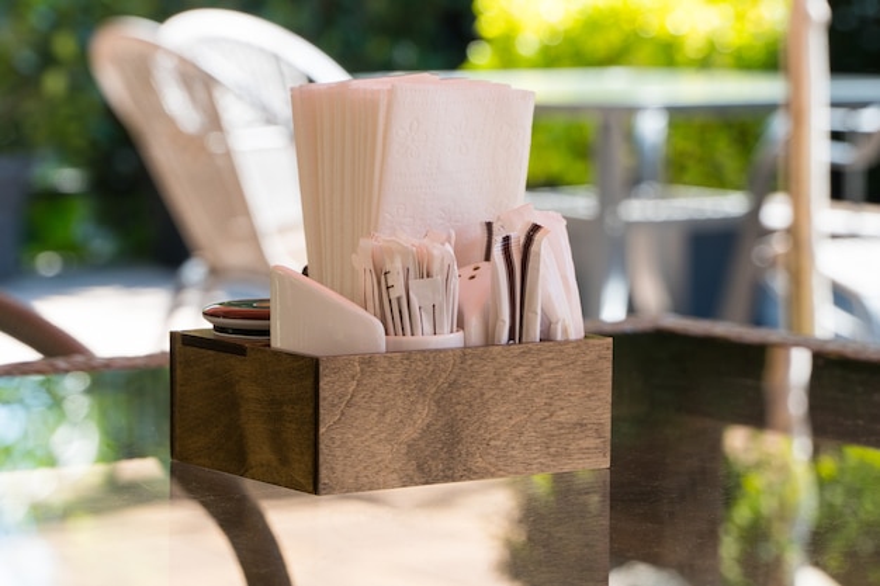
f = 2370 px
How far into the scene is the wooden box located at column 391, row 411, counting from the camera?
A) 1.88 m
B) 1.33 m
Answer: B
